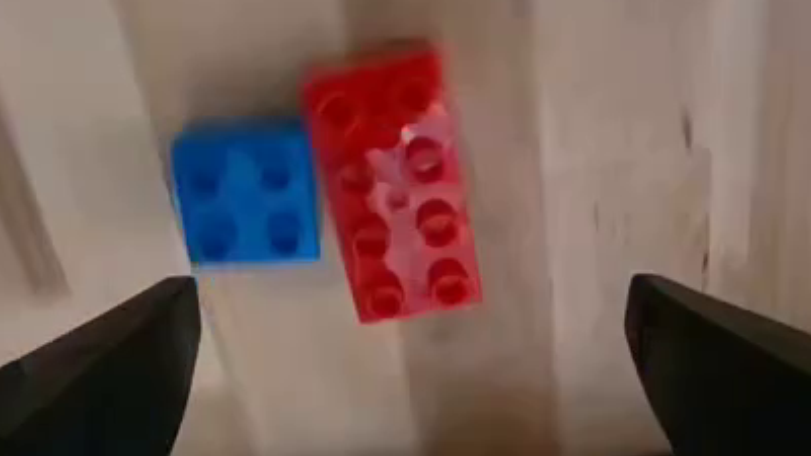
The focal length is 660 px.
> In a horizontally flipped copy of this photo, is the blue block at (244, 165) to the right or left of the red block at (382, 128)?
right
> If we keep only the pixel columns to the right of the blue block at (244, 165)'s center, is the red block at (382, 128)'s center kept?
yes
